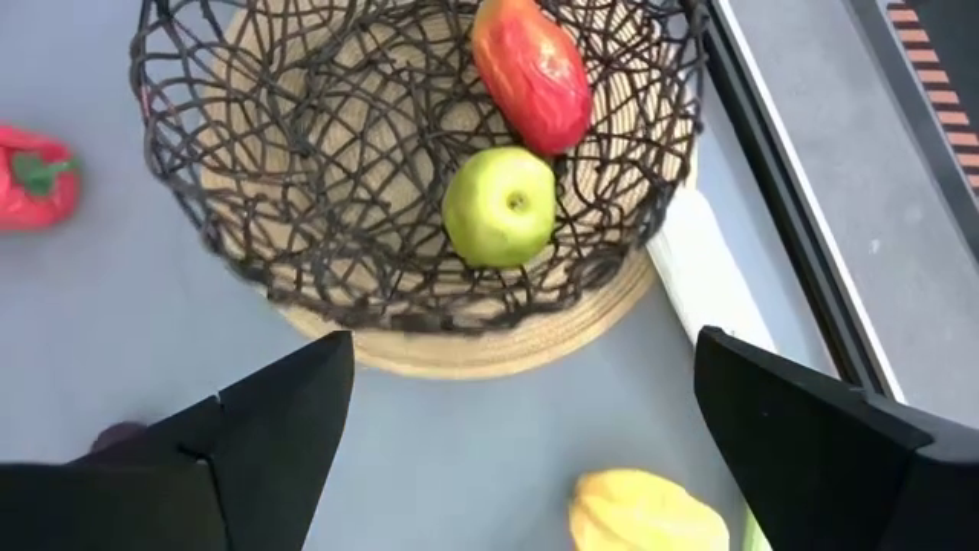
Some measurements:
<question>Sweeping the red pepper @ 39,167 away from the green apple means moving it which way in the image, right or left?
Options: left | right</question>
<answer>left</answer>
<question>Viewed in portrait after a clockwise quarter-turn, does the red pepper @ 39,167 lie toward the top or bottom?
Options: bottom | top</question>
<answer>top</answer>
